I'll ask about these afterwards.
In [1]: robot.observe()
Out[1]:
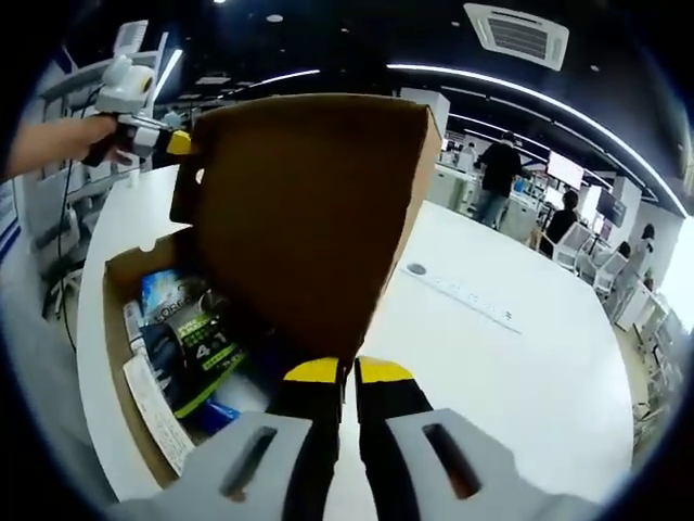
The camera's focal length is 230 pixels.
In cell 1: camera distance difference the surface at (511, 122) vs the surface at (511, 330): 147.5 inches
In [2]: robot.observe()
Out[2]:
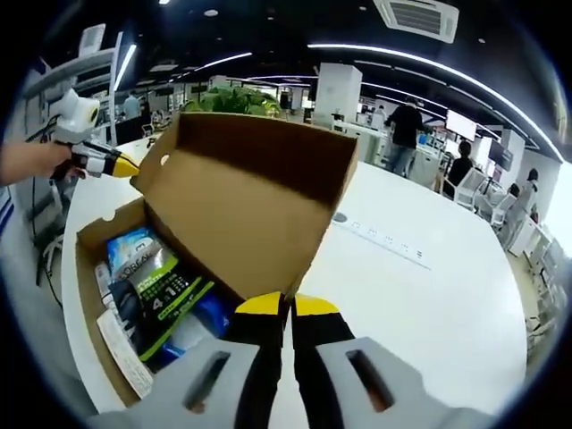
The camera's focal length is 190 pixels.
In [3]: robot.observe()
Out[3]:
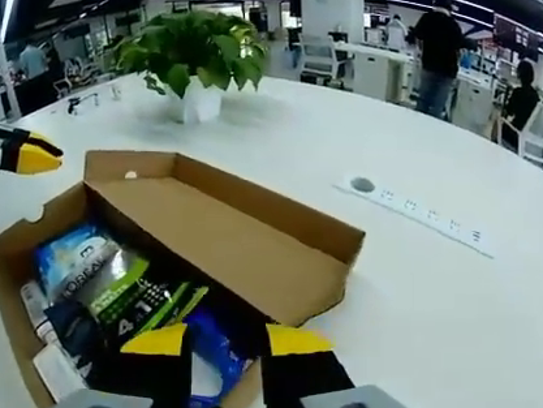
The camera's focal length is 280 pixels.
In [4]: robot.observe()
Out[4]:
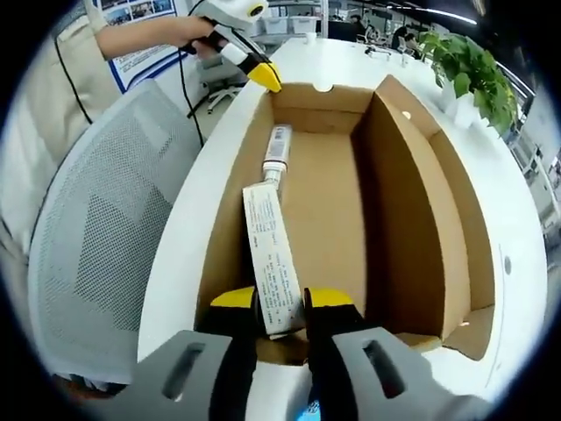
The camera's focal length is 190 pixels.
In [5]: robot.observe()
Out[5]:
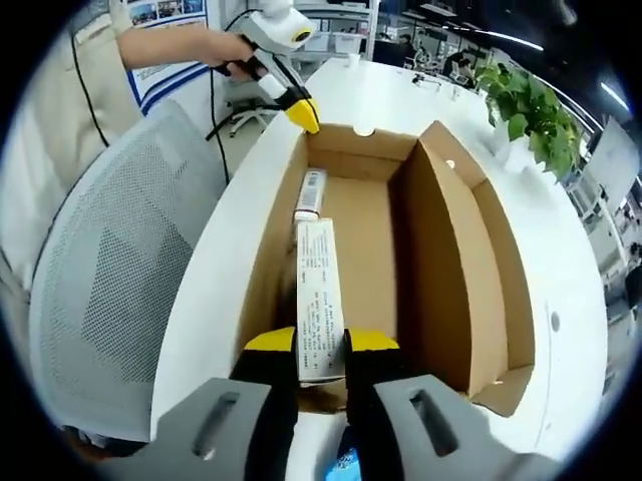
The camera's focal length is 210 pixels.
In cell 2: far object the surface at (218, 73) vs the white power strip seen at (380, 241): The surface at (218, 73)
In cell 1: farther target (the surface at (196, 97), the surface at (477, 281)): The surface at (196, 97)
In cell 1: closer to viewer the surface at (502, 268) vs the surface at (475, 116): The surface at (502, 268)
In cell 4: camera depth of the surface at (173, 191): 10.8 inches
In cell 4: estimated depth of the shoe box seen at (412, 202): 5.1 inches
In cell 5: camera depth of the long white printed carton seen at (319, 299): 4.8 inches
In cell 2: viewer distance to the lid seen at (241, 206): 7.6 inches
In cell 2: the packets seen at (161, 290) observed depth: 6.4 inches
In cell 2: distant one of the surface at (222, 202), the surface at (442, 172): The surface at (442, 172)
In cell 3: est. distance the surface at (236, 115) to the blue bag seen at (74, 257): 21.9 inches
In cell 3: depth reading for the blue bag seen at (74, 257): 9.8 inches
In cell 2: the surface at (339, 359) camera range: 1.9 inches
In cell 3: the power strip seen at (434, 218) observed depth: 14.8 inches
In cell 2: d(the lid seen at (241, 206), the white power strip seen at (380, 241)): 12.3 inches
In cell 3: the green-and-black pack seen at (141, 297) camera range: 7.7 inches
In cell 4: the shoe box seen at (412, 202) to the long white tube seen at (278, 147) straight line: 6.6 inches
